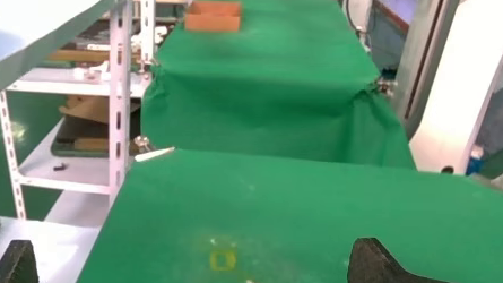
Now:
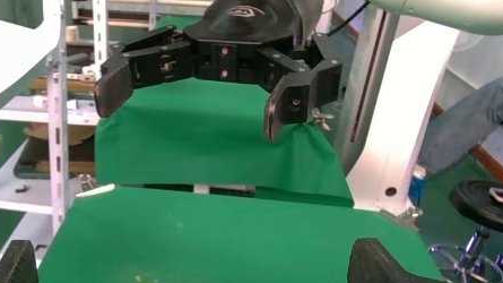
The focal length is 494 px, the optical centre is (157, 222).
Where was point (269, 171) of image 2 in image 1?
[328, 142]
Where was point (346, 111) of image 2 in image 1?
[399, 89]
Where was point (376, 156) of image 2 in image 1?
[432, 134]
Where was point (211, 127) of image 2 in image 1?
[266, 96]
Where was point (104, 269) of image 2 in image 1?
[174, 232]
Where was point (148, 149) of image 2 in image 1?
[197, 121]
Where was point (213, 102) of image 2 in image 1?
[267, 69]
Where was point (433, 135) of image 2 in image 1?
[493, 112]
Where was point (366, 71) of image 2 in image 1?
[425, 41]
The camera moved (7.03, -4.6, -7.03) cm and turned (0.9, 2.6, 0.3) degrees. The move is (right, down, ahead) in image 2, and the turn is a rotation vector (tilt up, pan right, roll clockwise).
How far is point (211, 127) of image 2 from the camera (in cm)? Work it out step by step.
In image 1: (266, 96)
Lens distortion: small
With the camera's turn undone = (266, 96) rotated by (-0.9, -2.6, -0.3) degrees = (242, 105)
Shift in x = 242 - 211 = 31 px
Pixels from centre = 242 - 157 = 85 px
Depth = (focal length × move right - pixels from centre × move ahead) / shift = (494 × 7.03 - 85 × (-7.03)) / 31 = (3472.82 - (-597.55)) / 31 = 4070.37 / 31 = 131.3 cm
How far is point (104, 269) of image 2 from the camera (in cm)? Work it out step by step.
In image 1: (174, 232)
Lens distortion: small
With the camera's turn undone = (174, 232) rotated by (-0.9, -2.6, -0.3) degrees = (152, 240)
Shift in x = 152 - 104 = 48 px
Pixels from centre = 152 - 157 = -5 px
Depth = (focal length × move right - pixels from centre × move ahead) / shift = (494 × 7.03 - (-5) × (-7.03)) / 48 = (3472.82 - 35.15) / 48 = 3437.67 / 48 = 71.6 cm
